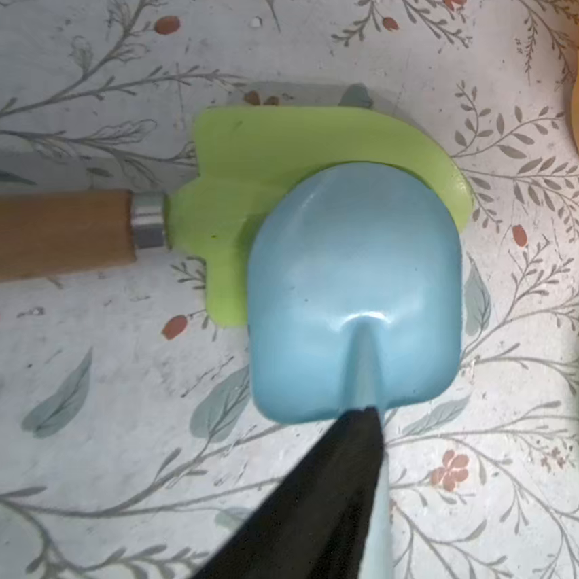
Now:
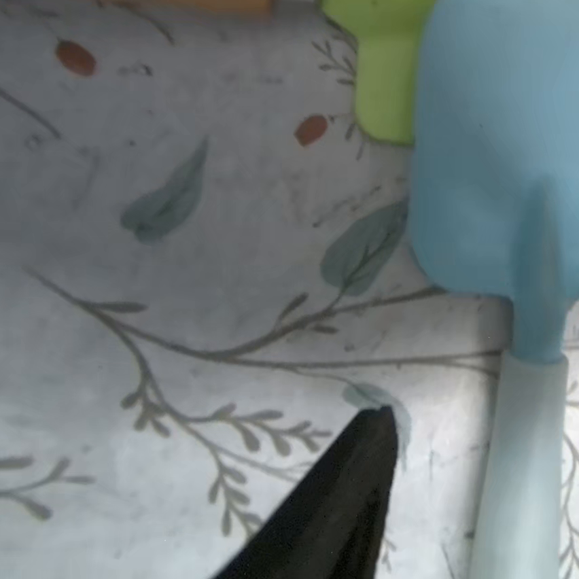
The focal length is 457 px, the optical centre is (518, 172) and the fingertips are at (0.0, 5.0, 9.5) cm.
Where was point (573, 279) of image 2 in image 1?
[387, 396]
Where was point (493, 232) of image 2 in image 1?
[322, 371]
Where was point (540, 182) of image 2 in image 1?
[351, 334]
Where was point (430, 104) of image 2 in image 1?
[262, 295]
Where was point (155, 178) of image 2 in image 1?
[50, 387]
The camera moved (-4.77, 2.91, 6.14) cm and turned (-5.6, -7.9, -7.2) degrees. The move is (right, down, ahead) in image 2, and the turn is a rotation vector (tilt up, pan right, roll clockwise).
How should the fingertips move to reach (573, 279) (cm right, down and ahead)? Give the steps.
In image 1: (387, 396)
Lens distortion: small
With the camera's turn undone = (387, 396) rotated by (5.6, 7.9, 7.2) degrees = (434, 324)
Shift in x = 434 - 573 = -139 px
Pixels from centre = 434 - 518 = -84 px
Depth = (focal length · move right - pixels from centre · move ahead) / shift = (457 · (-4.77) - (-84) · 6.14) / (-139) = (-2179.89 - (-515.76)) / (-139) = -1664.13 / (-139) = 12.0 cm
Right of the camera ≈ 1.4 cm
Down from the camera ≈ 2.6 cm
Offset = (right, down, depth) - fingertips = (1.4, 2.6, 12.0) - (0.0, 5.0, 9.5) = (1.4, -2.4, 2.5) cm
Between the fingers? no
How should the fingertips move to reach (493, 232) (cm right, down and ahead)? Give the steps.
In image 1: (322, 371)
Lens distortion: small
With the camera's turn undone = (322, 371) rotated by (5.6, 7.9, 7.2) degrees = (379, 292)
Shift in x = 379 - 493 = -114 px
Pixels from centre = 379 - 518 = -139 px
Depth = (focal length · move right - pixels from centre · move ahead) / shift = (457 · (-4.77) - (-139) · 6.14) / (-114) = (-2179.89 - (-853.46)) / (-114) = -1326.43 / (-114) = 11.6 cm
Right of the camera = (x - centre x) · depth / focal length = (493 - 518) · 11.6 / 457 = -0.6 cm
Down from the camera = (y - centre y) · depth / focal length = (232 - 172) · 11.6 / 457 = 1.5 cm
Offset = (right, down, depth) - fingertips = (-0.6, 1.5, 11.6) - (0.0, 5.0, 9.5) = (-0.6, -3.5, 2.1) cm
Between the fingers? no
